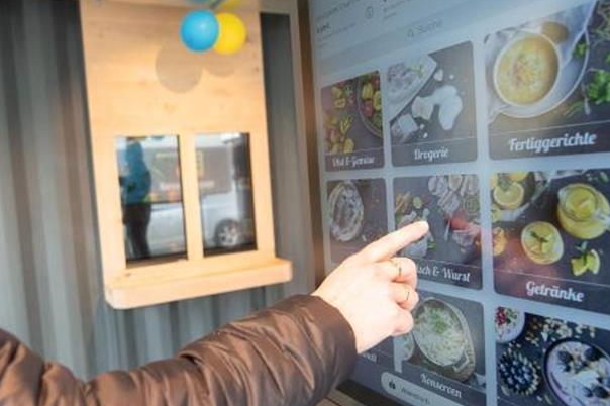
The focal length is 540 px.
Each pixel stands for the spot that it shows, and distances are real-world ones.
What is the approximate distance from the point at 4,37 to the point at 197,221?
152cm

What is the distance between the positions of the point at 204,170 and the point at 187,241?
475 mm

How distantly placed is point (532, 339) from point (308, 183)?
19.0 inches

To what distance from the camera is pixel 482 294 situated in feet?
2.50

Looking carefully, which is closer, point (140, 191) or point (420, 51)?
point (420, 51)

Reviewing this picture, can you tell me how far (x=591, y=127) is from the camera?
612mm

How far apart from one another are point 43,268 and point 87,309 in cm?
36

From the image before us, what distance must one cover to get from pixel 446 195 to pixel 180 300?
2.96 m

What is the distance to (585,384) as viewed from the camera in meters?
0.66

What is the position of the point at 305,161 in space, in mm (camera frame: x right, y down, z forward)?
(-3, -79, 1035)

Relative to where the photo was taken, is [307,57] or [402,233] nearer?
[402,233]

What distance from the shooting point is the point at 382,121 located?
0.89m

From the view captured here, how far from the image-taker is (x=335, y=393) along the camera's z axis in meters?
1.01

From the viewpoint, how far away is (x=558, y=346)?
679 millimetres

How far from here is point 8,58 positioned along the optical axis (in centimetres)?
291

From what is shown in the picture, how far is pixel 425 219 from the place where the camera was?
0.83 metres

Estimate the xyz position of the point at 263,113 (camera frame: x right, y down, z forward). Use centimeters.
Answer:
(-29, -58, 355)

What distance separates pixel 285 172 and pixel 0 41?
1968 mm

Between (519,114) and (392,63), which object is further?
(392,63)

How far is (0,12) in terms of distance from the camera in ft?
9.52

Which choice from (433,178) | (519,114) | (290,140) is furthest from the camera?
(290,140)

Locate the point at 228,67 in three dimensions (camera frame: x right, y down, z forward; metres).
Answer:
(-0.50, -0.86, 3.44)

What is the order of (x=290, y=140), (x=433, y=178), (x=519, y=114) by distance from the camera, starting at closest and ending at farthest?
1. (x=519, y=114)
2. (x=433, y=178)
3. (x=290, y=140)
